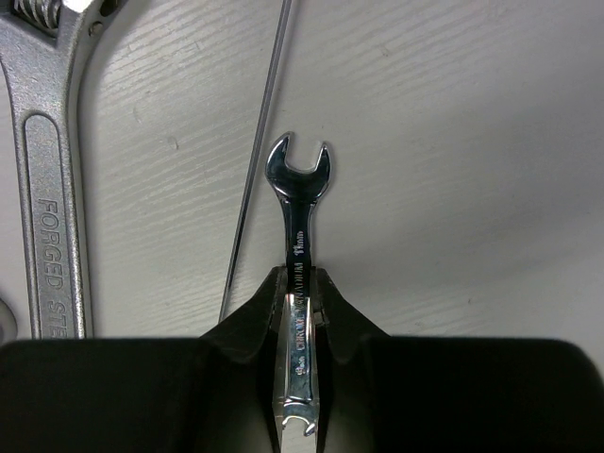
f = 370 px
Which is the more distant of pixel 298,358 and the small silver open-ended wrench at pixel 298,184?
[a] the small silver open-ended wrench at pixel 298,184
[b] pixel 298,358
[b]
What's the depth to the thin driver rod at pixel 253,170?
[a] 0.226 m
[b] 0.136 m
[b]
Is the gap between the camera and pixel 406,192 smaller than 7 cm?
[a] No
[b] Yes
[a]
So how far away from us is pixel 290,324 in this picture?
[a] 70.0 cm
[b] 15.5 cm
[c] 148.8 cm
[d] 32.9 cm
[b]
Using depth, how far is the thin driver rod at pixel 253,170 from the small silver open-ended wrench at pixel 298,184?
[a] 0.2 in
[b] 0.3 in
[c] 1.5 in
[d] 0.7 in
[d]
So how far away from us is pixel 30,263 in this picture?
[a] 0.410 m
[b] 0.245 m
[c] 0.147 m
[c]
